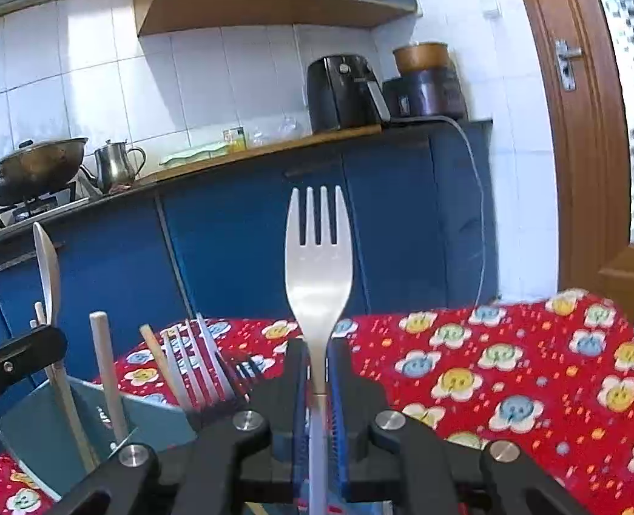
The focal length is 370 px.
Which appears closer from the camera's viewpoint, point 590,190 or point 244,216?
point 244,216

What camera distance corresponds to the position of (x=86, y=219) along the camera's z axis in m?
0.589

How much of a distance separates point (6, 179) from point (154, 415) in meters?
0.778

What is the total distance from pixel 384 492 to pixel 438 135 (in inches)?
47.88

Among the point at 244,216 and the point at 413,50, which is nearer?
the point at 244,216

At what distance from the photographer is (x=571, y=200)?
1.103 meters

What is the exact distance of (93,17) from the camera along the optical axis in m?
0.881

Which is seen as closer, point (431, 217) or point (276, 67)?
point (431, 217)

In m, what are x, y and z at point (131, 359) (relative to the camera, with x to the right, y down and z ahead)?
(-0.226, 0.125, 0.403)

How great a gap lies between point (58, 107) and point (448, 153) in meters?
1.286

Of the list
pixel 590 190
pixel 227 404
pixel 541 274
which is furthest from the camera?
pixel 541 274

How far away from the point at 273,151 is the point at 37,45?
36.16 inches

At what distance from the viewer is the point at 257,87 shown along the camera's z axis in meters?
1.270

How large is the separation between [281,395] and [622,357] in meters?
0.304

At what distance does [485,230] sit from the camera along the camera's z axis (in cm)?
137.7

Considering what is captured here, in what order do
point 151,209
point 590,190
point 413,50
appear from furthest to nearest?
point 413,50, point 590,190, point 151,209

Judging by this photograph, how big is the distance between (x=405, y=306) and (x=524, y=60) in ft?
3.277

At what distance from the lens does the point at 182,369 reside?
5.24 inches

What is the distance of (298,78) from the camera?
1.362 meters

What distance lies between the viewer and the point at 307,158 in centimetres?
85.4

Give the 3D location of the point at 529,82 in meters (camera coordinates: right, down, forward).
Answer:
(0.778, -0.639, 1.090)

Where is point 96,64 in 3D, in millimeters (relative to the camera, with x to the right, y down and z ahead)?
(-713, -624, 930)

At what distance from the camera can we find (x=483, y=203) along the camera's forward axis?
1.343 metres
